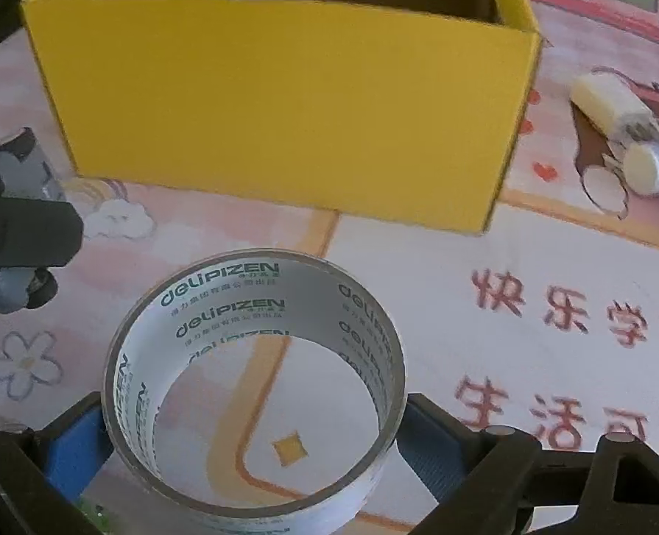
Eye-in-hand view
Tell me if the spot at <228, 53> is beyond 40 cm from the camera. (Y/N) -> N
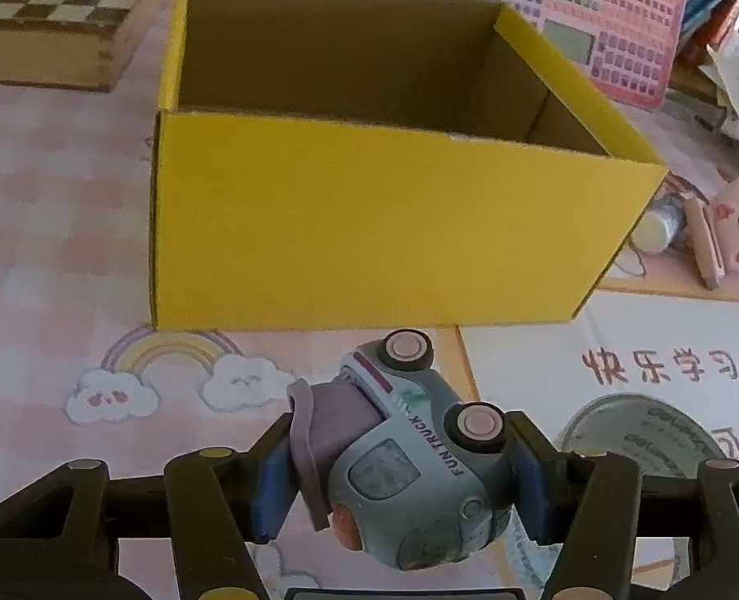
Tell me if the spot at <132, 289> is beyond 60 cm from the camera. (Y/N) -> N
